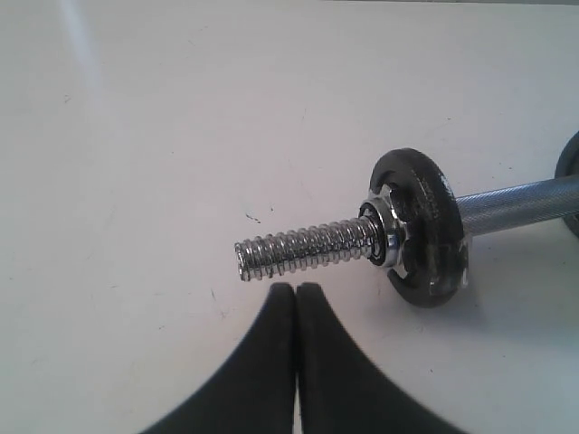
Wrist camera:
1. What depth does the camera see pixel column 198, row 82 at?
about 466 mm
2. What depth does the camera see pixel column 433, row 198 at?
about 210 mm
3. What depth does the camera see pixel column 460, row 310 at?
about 261 mm
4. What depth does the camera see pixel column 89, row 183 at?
about 342 mm
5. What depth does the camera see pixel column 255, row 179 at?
about 347 mm
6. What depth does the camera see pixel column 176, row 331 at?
about 248 mm
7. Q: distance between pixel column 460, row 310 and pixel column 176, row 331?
about 162 mm
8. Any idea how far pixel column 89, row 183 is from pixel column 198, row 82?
about 175 mm
